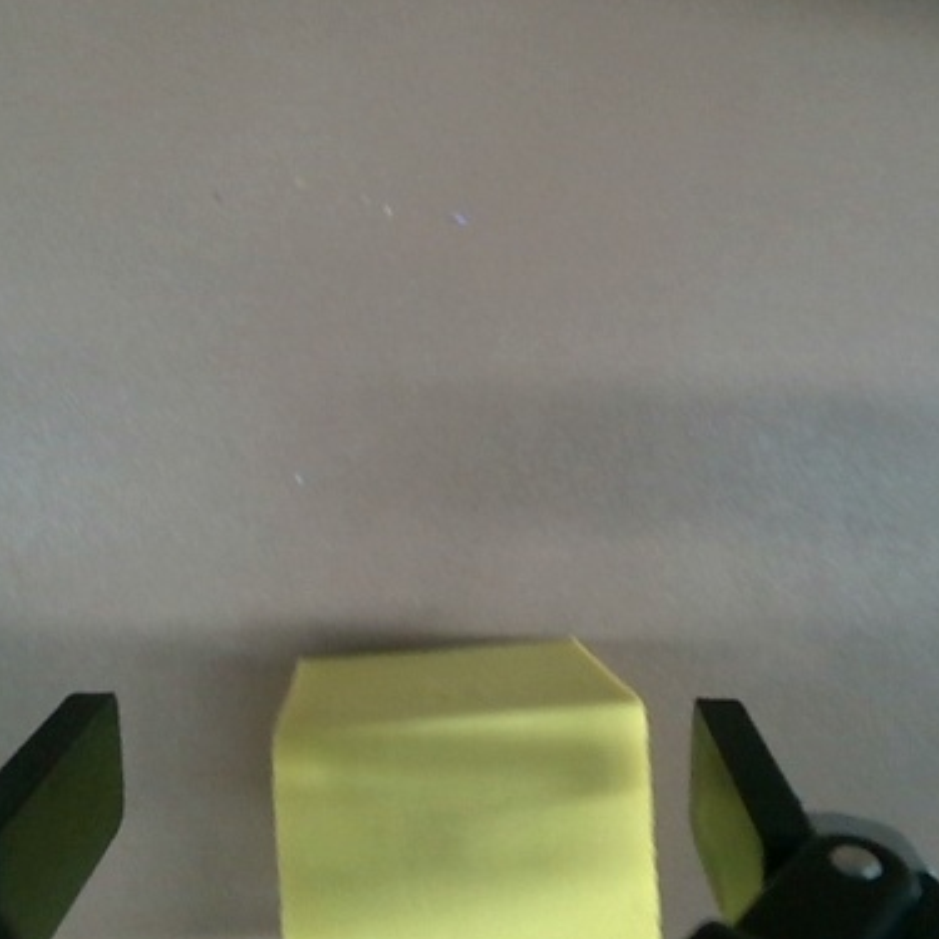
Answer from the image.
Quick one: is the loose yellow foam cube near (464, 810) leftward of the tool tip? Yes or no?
no
